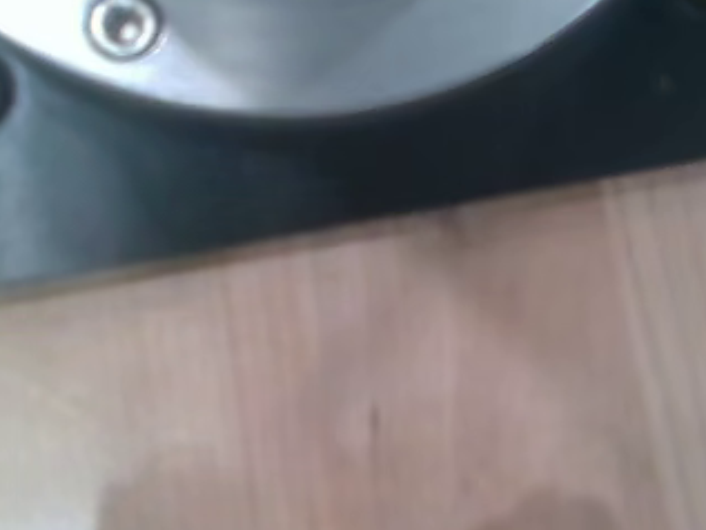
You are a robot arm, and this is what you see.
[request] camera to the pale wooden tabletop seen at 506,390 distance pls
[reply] ~7.0 inches
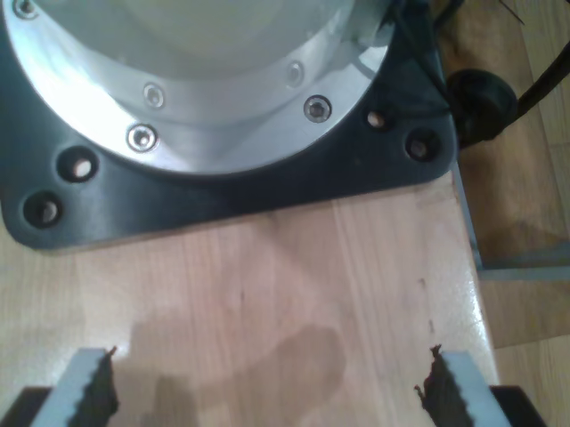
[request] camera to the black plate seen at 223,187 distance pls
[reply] ~6.4 inches
